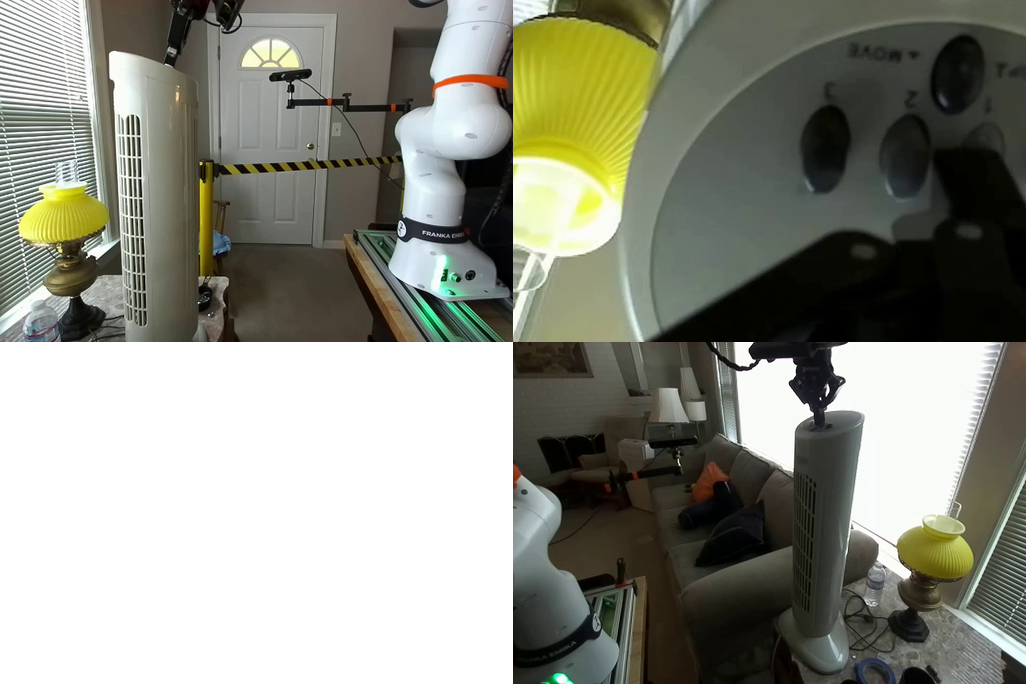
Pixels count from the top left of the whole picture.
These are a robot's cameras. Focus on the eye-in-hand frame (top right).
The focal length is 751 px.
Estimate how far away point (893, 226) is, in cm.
16.6
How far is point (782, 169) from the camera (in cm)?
16.3
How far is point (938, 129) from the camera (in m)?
0.163
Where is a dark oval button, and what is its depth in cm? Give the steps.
Pixel: (957, 75)
Endpoints: (958, 36), (958, 112)
Size in pixels = 112 − 36 = 76 px
Actual size ≈ 1.7 cm
Depth = focal length × actual size ÷ size in pixels = 751 × 1.7 ÷ 76 = 16.8 cm
